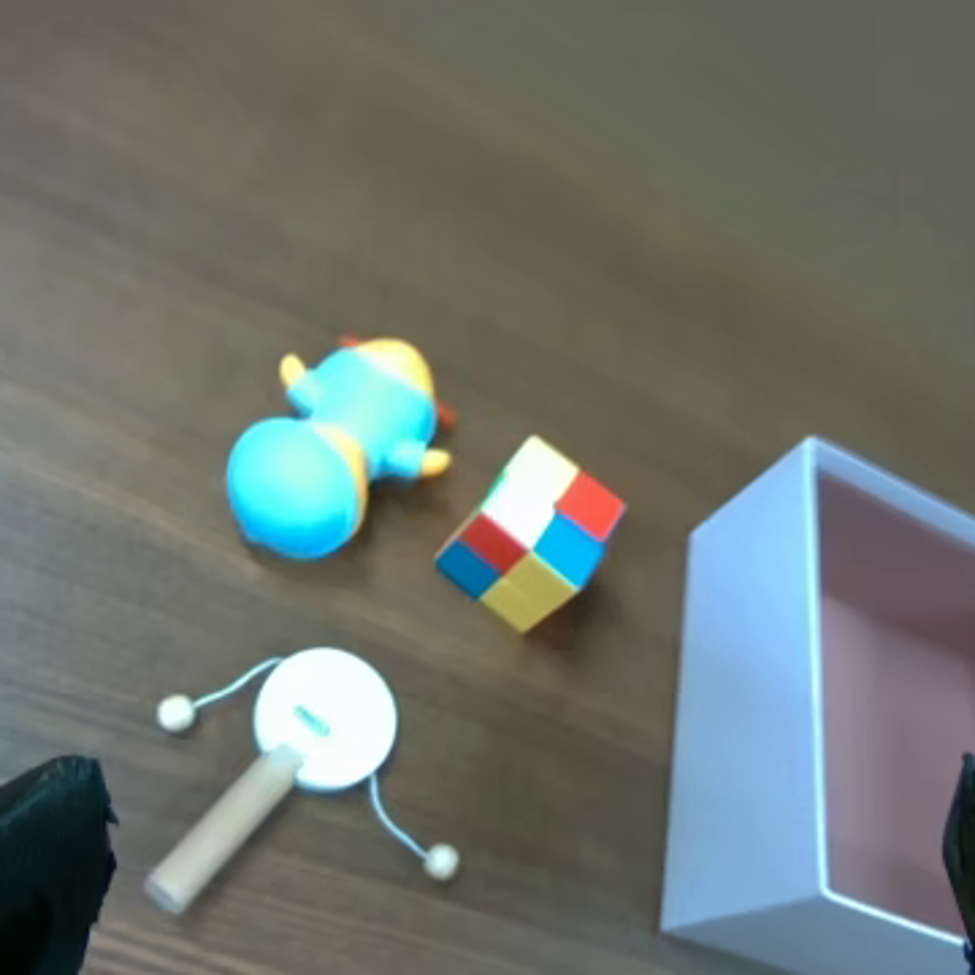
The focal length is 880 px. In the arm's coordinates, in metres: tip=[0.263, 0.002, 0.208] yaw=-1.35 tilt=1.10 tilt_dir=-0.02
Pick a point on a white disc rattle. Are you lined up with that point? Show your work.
White disc rattle: pixel (323, 708)
Going straight down, the gripper lands at: (211, 971)
Gap right in the image ≈ 0.021 m
Gap up in the image ≈ 0.082 m
Image right, in the arm's axes = (cos(yaw), sin(yaw)) = (cos(-1.35), sin(-1.35)) = (0.219, -0.976)
Image up, in the arm's axes = (-sin(yaw), cos(yaw)) = (0.976, 0.219)
Move = gap right * image right + gap up * image up = 0.021 * (0.219, -0.976) + 0.082 * (0.976, 0.219) = (0.085, -0.003) m
Goal = tip + move = (0.263, 0.002) + (0.085, -0.003) = (0.348, -0.001) m
Distance to move = sqrt(0.085^2 + (-0.003)^2) = 0.085 m
Lined up (within 0.02 m)? 0.085 >= 0.02, so no
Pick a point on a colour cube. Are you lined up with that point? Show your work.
Colour cube: pixel (521, 553)
Going straight down, the gripper lands at: (211, 971)
Gap right in the image ≈ 0.080 m
Gap up in the image ≈ 0.143 m
Image right, in the arm's axes = (cos(yaw), sin(yaw)) = (cos(-1.35), sin(-1.35)) = (0.219, -0.976)
Image up, in the arm's axes = (-sin(yaw), cos(yaw)) = (0.976, 0.219)
Move = gap right * image right + gap up * image up = 0.080 * (0.219, -0.976) + 0.143 * (0.976, 0.219) = (0.157, -0.047) m
Goal = tip + move = (0.263, 0.002) + (0.157, -0.047) = (0.420, -0.045) m
Distance to move = sqrt(0.157^2 + (-0.047)^2) = 0.164 m
Lined up (within 0.02 m)? 0.164 >= 0.02, so no
